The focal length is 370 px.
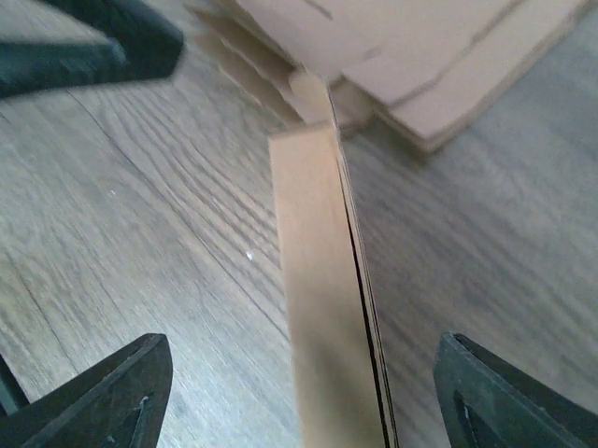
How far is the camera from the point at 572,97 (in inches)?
11.58

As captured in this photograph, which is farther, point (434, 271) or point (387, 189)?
point (387, 189)

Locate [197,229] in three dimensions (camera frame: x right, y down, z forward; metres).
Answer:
(-0.083, 0.004, 0.305)

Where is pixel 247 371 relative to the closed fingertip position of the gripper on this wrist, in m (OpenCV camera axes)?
(-0.038, 0.074, 0.170)

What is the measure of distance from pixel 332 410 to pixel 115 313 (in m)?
0.228

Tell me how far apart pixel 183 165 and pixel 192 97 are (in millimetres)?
73

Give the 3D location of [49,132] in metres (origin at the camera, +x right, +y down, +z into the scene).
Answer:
(-0.247, -0.092, 0.360)

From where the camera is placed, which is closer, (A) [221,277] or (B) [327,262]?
(B) [327,262]

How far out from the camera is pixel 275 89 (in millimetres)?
294

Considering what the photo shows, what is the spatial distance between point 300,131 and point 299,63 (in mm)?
181

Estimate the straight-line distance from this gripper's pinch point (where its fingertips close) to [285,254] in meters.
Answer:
0.060

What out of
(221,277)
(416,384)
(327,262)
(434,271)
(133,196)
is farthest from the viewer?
(133,196)

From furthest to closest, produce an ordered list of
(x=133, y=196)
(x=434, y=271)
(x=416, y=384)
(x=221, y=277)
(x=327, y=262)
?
(x=133, y=196) → (x=221, y=277) → (x=434, y=271) → (x=416, y=384) → (x=327, y=262)

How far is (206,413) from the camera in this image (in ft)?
0.853

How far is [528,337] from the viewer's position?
0.806 ft

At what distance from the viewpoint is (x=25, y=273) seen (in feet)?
1.038

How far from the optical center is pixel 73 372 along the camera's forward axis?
0.283m

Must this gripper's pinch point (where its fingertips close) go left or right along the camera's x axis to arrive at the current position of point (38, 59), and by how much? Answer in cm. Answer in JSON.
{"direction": "left", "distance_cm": 6.6}

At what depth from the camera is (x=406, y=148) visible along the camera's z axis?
30.1 centimetres

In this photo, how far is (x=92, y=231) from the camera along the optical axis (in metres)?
0.319

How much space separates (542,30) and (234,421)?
1.303 ft

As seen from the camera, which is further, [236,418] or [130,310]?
[130,310]

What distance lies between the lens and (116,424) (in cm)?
6.8

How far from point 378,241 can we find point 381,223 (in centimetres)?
1.5

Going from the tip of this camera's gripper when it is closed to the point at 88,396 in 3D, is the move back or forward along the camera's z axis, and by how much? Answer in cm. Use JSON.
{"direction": "back", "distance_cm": 3.3}

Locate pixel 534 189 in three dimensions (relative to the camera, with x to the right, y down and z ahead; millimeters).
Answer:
(182, -27, 276)

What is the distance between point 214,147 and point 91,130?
0.132 meters
